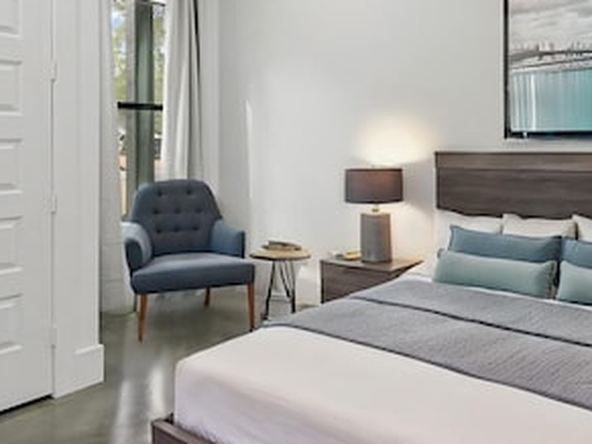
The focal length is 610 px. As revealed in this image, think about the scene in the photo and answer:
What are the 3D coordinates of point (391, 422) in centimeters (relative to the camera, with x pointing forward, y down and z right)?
(174, 55, 28)

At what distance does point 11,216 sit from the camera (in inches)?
134

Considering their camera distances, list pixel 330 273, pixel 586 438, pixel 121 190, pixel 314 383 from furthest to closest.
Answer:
pixel 121 190 → pixel 330 273 → pixel 314 383 → pixel 586 438

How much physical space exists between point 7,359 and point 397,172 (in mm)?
2418

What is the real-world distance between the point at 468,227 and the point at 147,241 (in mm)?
2450

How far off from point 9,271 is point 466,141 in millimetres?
2673

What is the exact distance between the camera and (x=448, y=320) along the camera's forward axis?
256 centimetres

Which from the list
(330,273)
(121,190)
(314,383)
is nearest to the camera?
(314,383)

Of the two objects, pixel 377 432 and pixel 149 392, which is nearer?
pixel 377 432

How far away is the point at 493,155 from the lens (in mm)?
3604

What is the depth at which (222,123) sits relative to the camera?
5.81m

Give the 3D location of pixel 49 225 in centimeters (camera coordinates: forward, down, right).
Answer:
(354, -1, -128)

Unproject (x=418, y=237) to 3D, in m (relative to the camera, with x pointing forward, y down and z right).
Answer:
(4.20, 0.10, 0.87)

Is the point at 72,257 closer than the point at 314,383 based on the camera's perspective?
No

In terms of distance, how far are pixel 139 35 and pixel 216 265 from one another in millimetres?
2231

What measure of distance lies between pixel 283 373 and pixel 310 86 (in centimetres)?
320

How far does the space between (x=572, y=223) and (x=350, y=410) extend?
1.90m

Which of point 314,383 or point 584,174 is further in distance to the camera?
point 584,174

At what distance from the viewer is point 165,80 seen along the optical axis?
5.37 metres

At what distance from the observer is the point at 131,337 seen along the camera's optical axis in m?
4.61

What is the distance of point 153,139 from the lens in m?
5.54

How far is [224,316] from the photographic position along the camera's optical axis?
499 centimetres

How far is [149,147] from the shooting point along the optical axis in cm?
553
